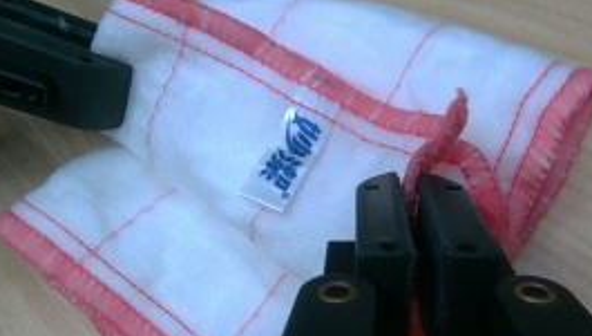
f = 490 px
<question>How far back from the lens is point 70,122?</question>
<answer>About 0.146 metres</answer>
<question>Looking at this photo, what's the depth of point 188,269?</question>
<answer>About 0.124 metres</answer>
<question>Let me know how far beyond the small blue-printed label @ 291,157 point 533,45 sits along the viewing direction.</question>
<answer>About 0.050 metres</answer>
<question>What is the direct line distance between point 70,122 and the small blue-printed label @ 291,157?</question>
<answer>About 0.070 metres</answer>
